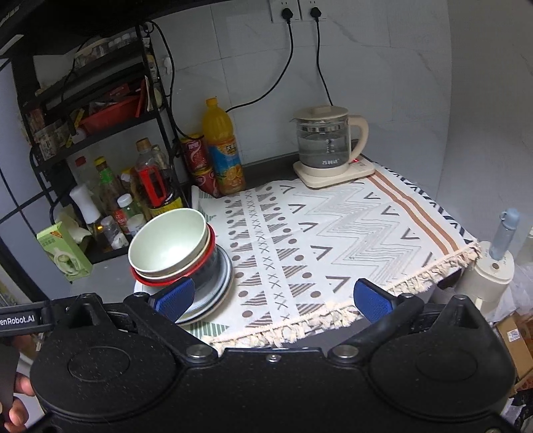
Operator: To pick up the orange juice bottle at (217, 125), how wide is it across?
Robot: 2.9 inches
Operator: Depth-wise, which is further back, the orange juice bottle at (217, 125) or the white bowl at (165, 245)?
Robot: the orange juice bottle
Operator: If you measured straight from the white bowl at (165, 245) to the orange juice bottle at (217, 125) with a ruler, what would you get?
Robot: 12.9 inches
